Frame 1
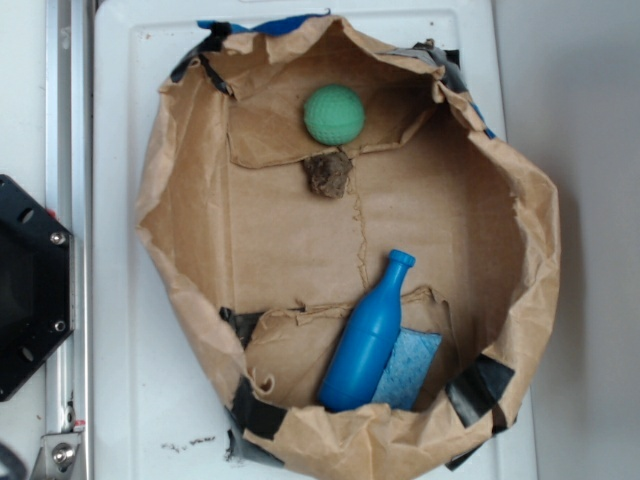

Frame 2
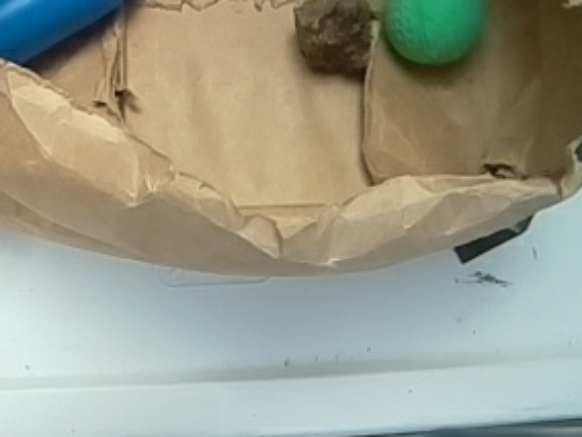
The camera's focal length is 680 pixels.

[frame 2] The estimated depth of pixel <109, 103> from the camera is 10.9 in.
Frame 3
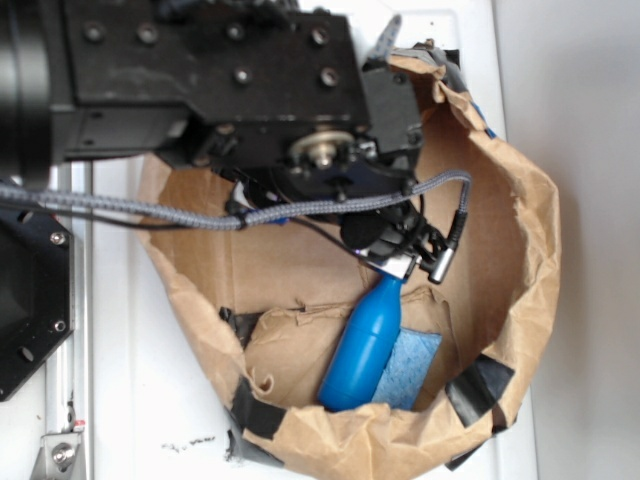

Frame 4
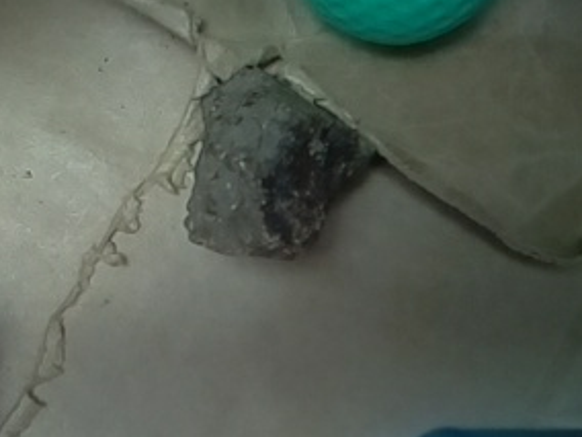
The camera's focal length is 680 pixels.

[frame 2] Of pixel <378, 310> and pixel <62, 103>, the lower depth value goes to pixel <62, 103>.
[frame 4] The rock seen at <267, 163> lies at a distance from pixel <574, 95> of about 2.9 in.
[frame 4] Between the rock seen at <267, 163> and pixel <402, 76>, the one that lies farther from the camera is pixel <402, 76>.
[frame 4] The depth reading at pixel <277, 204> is 4.4 in.
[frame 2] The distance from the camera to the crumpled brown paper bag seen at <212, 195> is 6.6 in.
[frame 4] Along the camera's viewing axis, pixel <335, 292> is 5.6 in out.
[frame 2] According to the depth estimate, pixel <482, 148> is 12.4 in from the camera.
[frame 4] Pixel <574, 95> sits 5.9 in from the camera.
